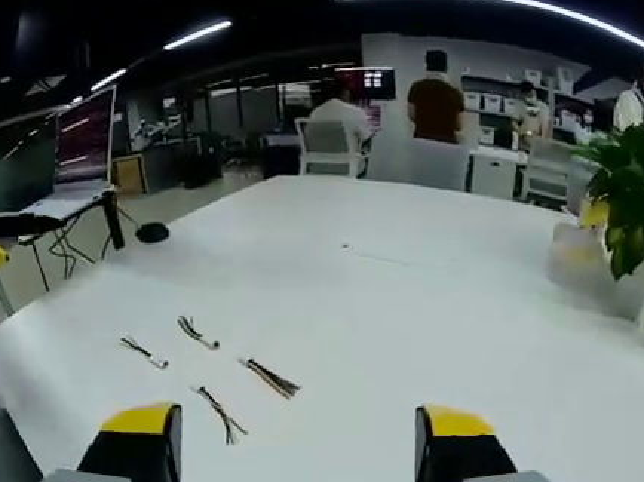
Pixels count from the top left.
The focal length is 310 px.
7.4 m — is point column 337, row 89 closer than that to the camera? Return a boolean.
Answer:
True
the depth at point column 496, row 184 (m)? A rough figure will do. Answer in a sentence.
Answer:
The z-distance from the camera to point column 496, row 184 is 2.5 m.
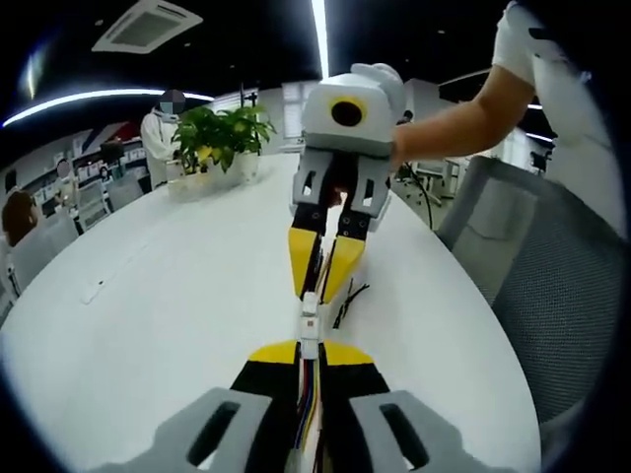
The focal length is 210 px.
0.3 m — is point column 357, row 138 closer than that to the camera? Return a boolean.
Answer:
True
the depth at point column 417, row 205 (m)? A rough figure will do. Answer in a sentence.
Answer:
The z-distance from the camera to point column 417, row 205 is 2.7 m.
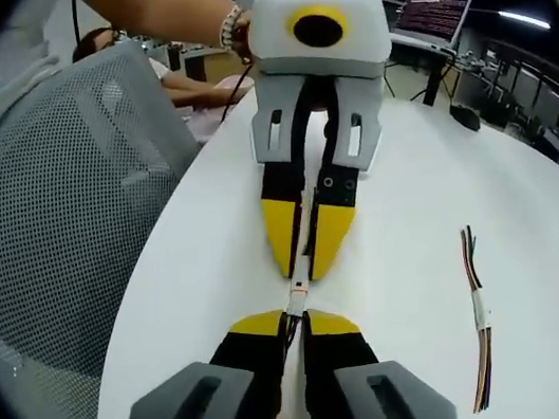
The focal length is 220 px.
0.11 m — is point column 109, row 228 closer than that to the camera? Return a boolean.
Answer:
False
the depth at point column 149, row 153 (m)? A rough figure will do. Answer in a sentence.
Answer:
The z-distance from the camera to point column 149, row 153 is 0.2 m.
